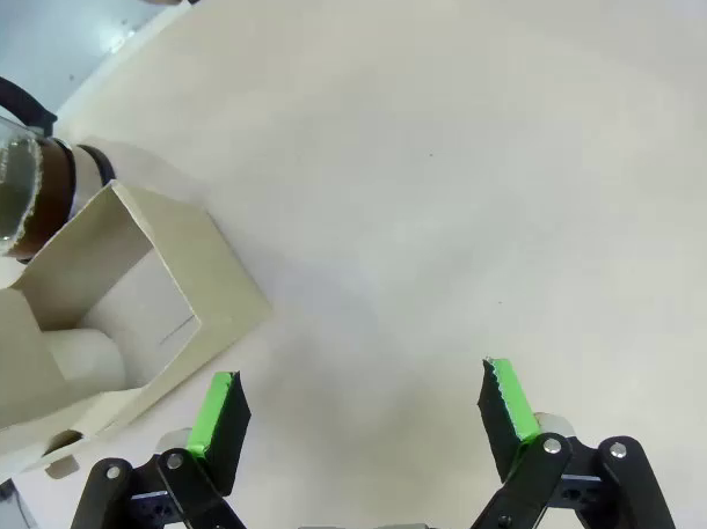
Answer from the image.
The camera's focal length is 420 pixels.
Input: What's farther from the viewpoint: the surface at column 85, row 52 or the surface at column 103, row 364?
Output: surface at column 85, row 52
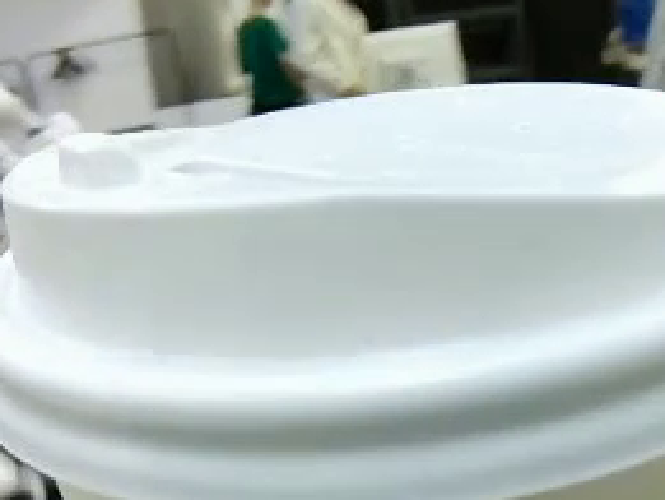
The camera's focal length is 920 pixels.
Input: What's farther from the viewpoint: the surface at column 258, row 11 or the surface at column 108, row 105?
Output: surface at column 108, row 105
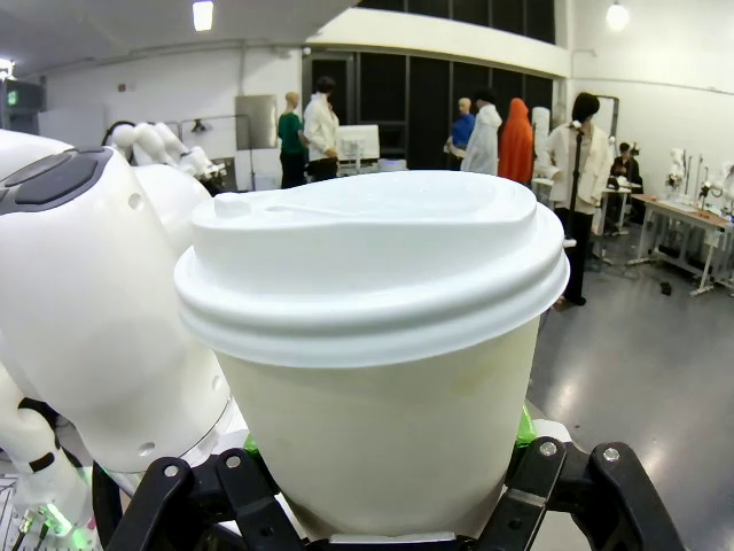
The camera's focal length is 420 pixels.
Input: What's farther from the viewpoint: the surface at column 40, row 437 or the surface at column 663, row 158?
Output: surface at column 663, row 158
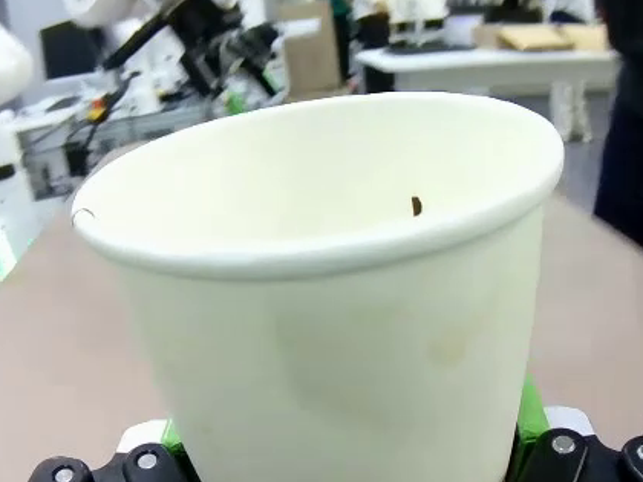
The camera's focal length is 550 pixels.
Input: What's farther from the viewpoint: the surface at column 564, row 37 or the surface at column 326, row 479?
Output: surface at column 564, row 37
